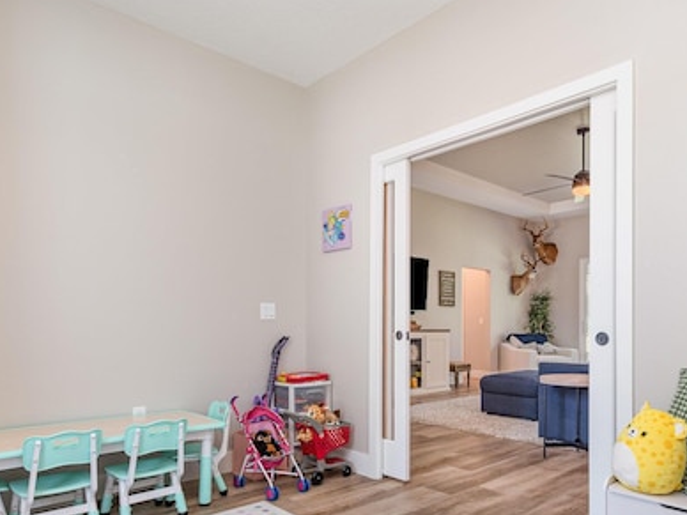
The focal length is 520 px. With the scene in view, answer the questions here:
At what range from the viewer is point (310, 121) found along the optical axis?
14.3 feet

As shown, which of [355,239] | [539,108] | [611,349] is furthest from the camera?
[355,239]

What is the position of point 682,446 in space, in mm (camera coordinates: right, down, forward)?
(1180, 656, 1623)

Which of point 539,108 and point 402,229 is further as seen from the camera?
point 402,229

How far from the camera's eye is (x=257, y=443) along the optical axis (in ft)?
11.0

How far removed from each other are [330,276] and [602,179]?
2191 millimetres

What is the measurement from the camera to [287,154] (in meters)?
4.29

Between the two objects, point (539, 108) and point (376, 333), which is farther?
point (376, 333)

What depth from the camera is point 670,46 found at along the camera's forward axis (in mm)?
2162

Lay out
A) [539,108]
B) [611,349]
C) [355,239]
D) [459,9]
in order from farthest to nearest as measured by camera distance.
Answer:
1. [355,239]
2. [459,9]
3. [539,108]
4. [611,349]

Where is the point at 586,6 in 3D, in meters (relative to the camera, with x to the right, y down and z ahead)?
(1.19, -1.21, 2.51)

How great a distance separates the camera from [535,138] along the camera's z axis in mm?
5543

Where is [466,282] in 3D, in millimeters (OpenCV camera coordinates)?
(2204, 449, 8958)

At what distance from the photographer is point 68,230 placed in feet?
10.9

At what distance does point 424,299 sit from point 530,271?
2657 millimetres

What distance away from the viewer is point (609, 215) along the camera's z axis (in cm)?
231

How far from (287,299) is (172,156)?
1.31 m

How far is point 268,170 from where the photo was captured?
4.17 meters

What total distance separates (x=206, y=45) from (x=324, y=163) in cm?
114

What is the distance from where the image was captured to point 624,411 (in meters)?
2.12

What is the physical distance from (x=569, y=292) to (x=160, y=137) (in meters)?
7.68

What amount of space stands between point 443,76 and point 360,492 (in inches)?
104
